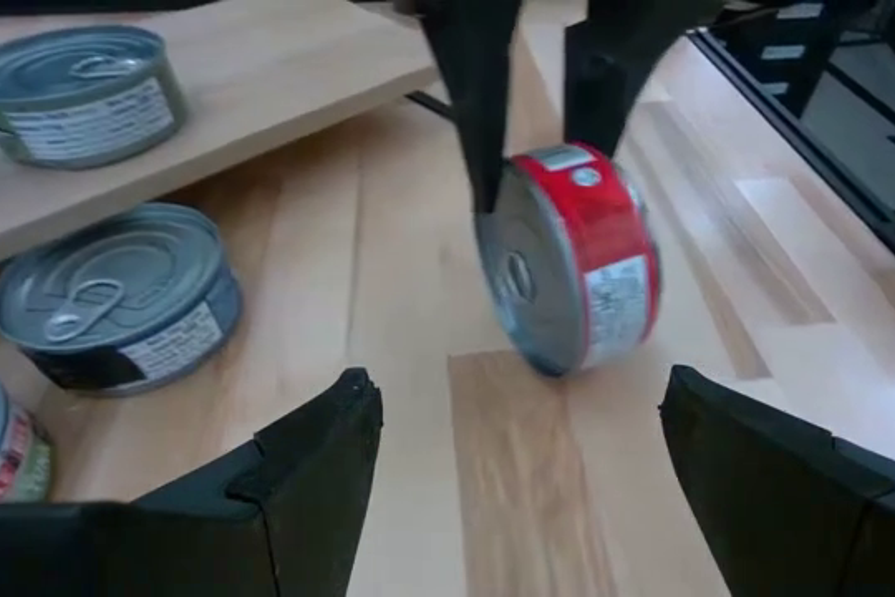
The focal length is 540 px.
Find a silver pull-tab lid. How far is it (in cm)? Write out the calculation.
Location: (77, 315)
Opposite edges: (47, 339), (113, 281)
Span in the image = √((113 − 47)² + (339 − 281)²) = 88 px
Physical span ≈ 3.2 cm
Distance from the camera = focal length × physical span / span in the image = 540 × 3.2 / 88 = 19.6 cm
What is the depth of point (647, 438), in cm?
20.2
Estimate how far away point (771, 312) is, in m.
0.246
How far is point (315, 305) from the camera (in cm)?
25.0
